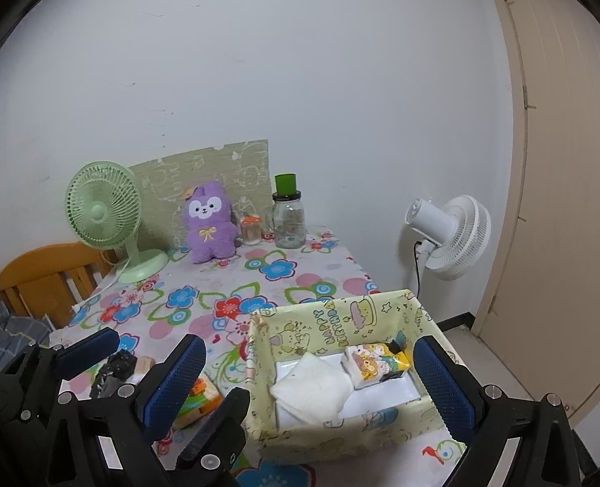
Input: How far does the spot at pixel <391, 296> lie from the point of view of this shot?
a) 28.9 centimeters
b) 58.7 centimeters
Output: a
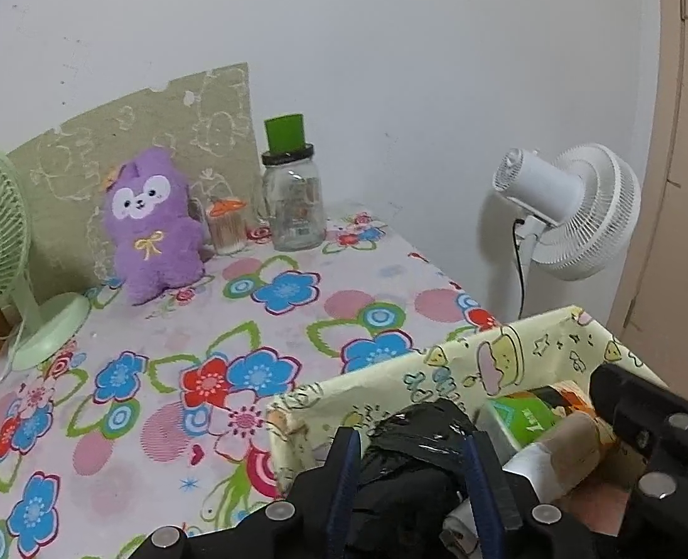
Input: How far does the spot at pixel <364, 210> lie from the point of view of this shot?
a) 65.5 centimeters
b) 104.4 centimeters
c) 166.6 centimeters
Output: a
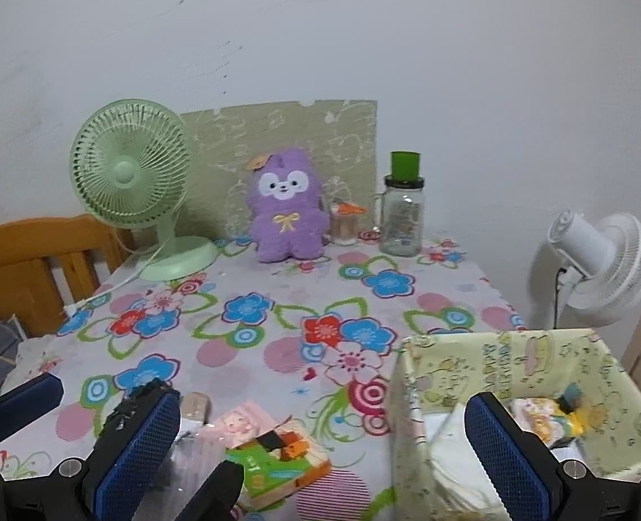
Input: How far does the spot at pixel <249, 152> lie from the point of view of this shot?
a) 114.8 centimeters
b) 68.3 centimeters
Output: b
